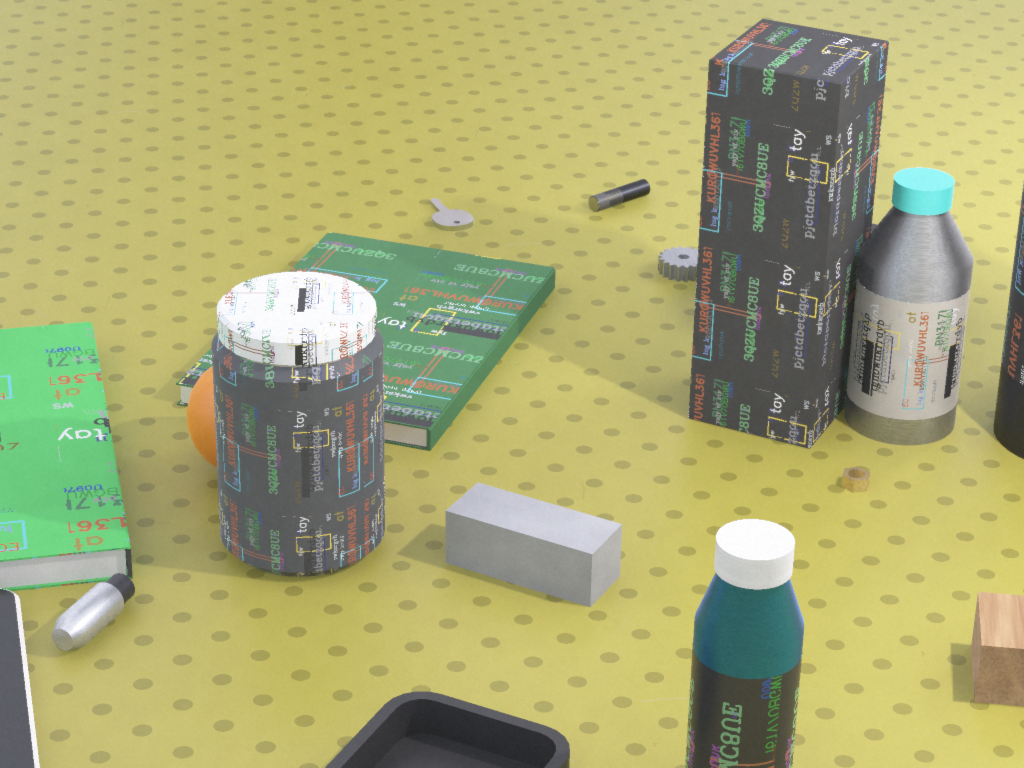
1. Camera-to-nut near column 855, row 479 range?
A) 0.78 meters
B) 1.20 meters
B
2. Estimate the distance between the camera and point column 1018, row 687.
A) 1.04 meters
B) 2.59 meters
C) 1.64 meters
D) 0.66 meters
A
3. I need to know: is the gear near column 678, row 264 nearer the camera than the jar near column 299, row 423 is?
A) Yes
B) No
B
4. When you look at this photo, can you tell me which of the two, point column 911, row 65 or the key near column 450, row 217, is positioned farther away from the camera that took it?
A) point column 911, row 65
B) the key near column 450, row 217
A
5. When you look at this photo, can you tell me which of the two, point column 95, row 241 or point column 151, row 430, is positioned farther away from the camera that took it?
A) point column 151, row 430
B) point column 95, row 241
B
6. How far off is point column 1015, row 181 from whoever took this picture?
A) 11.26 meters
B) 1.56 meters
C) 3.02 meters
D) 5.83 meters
B
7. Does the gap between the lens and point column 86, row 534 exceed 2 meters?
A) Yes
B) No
B
